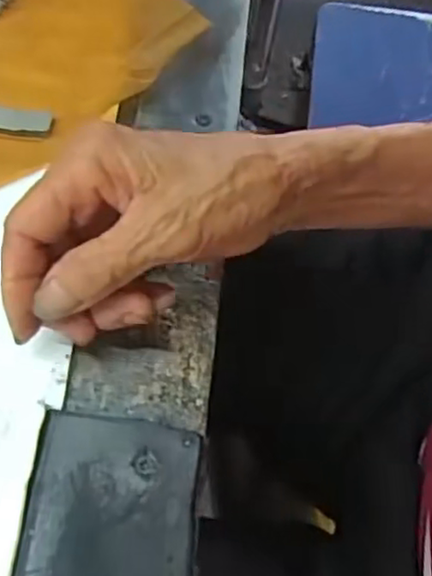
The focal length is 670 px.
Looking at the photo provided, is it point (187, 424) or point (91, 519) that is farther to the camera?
point (187, 424)

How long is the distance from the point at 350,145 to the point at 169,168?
7.8 centimetres

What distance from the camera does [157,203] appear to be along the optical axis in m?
0.228

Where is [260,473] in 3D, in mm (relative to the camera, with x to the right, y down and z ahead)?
(23, 98, 380)

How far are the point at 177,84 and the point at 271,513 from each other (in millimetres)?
231

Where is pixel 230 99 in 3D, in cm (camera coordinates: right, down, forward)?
(0.7, -9.7, 34.0)

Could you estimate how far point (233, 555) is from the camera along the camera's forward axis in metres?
0.368

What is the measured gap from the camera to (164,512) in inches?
9.56

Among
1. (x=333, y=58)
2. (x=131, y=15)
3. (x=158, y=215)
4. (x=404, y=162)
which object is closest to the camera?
(x=158, y=215)

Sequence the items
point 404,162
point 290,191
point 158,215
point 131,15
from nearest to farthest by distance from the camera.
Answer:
point 158,215, point 290,191, point 404,162, point 131,15

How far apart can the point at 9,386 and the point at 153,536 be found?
0.080m

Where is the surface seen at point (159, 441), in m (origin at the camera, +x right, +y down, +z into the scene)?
(-0.021, 0.055, 0.254)

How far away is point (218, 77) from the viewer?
0.344 meters

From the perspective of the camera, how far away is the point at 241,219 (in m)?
0.235

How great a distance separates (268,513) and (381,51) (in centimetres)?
99.3

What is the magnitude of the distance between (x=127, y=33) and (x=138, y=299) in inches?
6.40

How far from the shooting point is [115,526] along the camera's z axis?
0.239 m

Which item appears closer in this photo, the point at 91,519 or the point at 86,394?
the point at 91,519

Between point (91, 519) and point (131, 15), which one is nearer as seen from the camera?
point (91, 519)

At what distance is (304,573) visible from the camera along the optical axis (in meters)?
0.364

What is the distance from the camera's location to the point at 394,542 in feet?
1.195

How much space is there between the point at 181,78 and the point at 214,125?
0.107ft

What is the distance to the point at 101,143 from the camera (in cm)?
23.2
